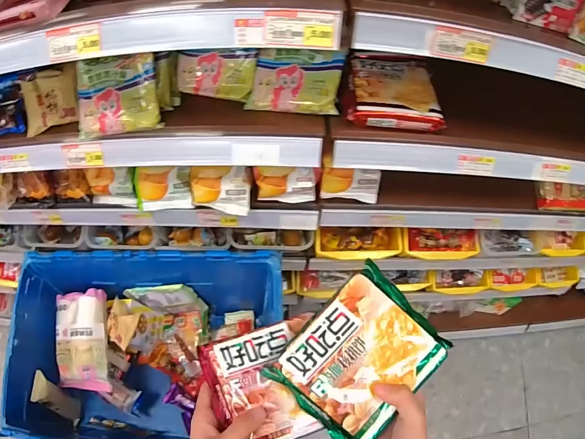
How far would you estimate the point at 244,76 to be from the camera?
542 mm

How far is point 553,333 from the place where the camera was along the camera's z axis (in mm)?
1403

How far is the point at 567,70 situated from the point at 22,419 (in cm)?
111.5

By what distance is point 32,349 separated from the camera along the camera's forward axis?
71.2 cm

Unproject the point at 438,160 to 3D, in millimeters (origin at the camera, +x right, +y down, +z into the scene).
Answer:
(209, -85, 548)

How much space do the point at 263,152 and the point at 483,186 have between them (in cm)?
43.6

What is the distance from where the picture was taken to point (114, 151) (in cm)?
53.7

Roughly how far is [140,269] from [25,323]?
29.5 centimetres

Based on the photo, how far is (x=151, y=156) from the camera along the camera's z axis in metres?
0.55

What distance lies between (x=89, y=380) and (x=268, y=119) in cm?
65.9

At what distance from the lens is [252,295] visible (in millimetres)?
941

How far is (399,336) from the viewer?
0.36 m

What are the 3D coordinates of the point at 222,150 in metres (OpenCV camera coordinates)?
(-0.096, -0.095, 0.544)

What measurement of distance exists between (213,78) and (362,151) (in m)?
0.24

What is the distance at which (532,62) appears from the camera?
38.6cm

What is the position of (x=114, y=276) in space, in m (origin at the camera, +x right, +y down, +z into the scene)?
(-0.390, 0.122, 0.817)

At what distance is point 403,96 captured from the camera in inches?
20.69
